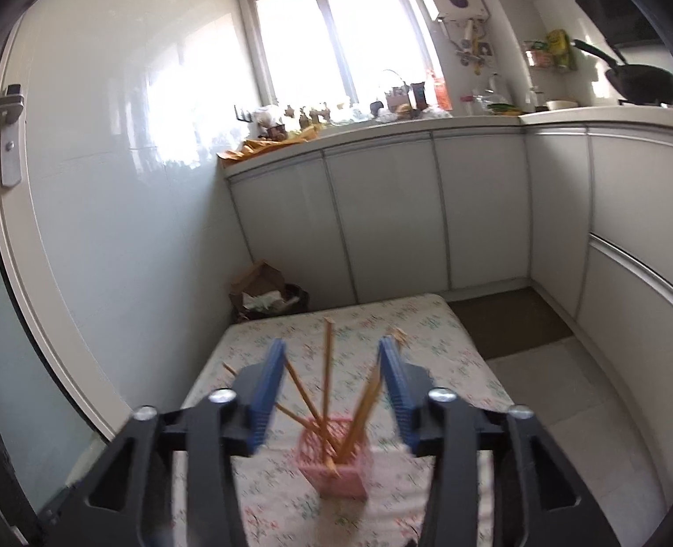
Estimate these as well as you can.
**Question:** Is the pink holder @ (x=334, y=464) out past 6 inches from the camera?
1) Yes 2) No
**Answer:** 1

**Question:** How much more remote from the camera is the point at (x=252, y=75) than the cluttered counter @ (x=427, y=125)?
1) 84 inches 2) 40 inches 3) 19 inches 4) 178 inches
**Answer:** 3

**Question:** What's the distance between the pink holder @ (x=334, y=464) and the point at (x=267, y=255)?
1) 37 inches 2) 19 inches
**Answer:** 1

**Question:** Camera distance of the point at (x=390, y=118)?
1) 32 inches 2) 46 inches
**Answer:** 2

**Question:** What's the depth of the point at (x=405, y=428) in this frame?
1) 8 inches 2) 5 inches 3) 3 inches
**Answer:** 3

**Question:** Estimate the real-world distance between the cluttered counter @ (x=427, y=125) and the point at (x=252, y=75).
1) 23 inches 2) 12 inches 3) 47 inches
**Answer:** 3

